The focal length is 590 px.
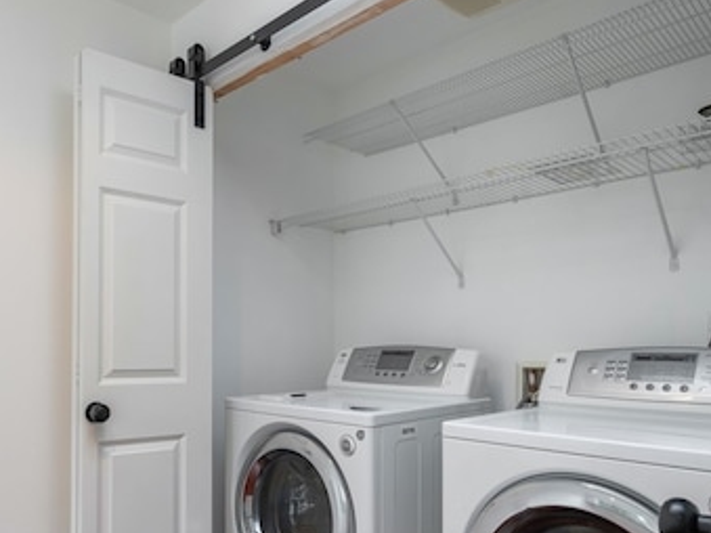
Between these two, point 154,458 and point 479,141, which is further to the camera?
point 479,141

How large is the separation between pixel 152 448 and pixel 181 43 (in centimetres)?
151

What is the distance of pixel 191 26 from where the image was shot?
88.1 inches

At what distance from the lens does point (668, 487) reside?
118 cm

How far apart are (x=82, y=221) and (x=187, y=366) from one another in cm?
59

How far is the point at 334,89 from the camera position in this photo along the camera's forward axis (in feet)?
9.85

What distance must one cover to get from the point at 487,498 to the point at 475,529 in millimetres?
86

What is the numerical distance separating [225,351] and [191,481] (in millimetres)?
599

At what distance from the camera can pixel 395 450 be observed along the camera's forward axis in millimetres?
1708

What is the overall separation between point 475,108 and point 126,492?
72.8 inches

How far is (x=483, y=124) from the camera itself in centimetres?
248

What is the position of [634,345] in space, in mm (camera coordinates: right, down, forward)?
(886, 266, 2011)

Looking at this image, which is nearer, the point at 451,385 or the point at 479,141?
the point at 451,385

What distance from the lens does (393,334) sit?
263 centimetres

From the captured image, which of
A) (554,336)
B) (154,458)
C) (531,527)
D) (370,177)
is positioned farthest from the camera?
(370,177)

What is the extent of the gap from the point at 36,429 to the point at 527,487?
1477 millimetres

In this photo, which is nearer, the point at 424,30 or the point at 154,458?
the point at 154,458

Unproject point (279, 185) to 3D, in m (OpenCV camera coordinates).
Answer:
(-0.36, -0.36, 2.71)

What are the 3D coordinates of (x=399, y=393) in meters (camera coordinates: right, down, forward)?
(0.15, 0.48, 2.18)

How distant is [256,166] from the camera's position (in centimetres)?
263

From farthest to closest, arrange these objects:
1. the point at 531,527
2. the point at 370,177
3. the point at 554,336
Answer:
1. the point at 370,177
2. the point at 554,336
3. the point at 531,527

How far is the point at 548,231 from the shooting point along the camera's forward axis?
2255 mm

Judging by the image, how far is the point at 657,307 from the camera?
1984 mm
